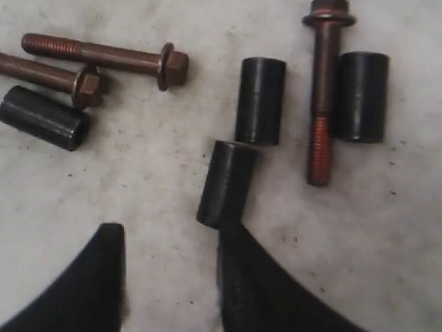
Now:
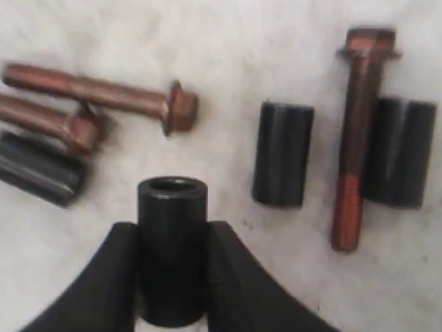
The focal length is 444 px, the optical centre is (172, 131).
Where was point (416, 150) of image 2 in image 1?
[375, 93]
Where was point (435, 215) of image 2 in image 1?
[398, 159]
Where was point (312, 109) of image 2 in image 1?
[284, 64]
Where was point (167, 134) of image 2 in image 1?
[161, 89]
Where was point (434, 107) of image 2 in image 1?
[387, 58]
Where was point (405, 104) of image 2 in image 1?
[363, 55]
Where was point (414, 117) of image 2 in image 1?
[371, 65]
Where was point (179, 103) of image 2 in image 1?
[172, 59]
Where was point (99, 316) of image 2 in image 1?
on the gripper
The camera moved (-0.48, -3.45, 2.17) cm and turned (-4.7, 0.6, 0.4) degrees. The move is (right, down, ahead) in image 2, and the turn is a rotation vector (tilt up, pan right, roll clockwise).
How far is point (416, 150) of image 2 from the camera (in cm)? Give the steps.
Same point in image 1: (375, 93)
Lens distortion: small
Without the rotation = (375, 93) rotated by (4.7, -0.6, -0.4) degrees = (371, 55)
Shift in y = 55 - 150 = -95 px
Pixels from centre = 55 - 131 = -76 px
Depth = (focal length · move down - pixels from centre · move ahead) / shift = (444 · (-3.45) - (-76) · 2.17) / (-95) = (-1531.8 - (-164.92)) / (-95) = -1366.88 / (-95) = 14.4 cm
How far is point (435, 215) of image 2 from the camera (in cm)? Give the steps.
Same point in image 1: (398, 159)
Lens distortion: small
Without the rotation = (398, 159) rotated by (4.7, -0.6, -0.4) degrees = (392, 121)
Shift in y = 121 - 215 = -94 px
Pixels from centre = 121 - 131 = -10 px
Depth = (focal length · move down - pixels from centre · move ahead) / shift = (444 · (-3.45) - (-10) · 2.17) / (-94) = (-1531.8 - (-21.7)) / (-94) = -1510.1 / (-94) = 16.1 cm
